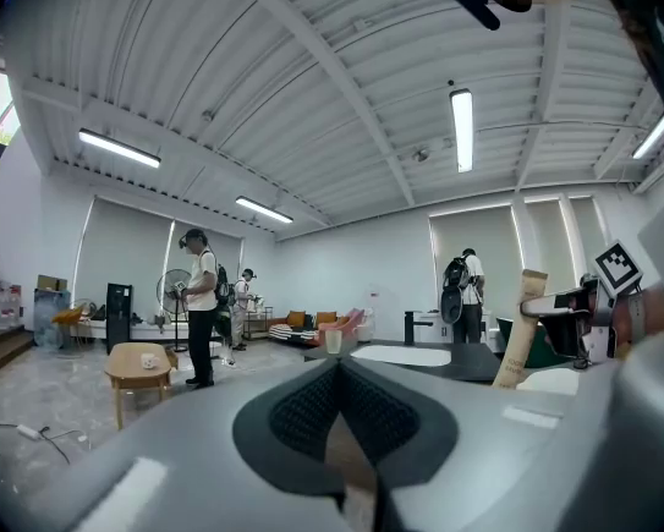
<question>Pixel (394, 212) is less than 640 centimeters from camera, true? Return JSON.</question>
<answer>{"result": true}</answer>
<question>Not the pixel distance, the real one: how far is pixel (394, 212) from pixel (476, 164), in centimeters? Return JSON.</question>
<answer>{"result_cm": 187}</answer>
<question>How far into the scene is pixel (221, 115), counting from the camera, in centimeters? Return JSON.</question>
<answer>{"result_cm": 162}</answer>
<question>Identify whichever of pixel (237, 212) and pixel (285, 299) lies farther from the camera. Return JSON.</question>
<answer>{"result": "pixel (285, 299)"}</answer>
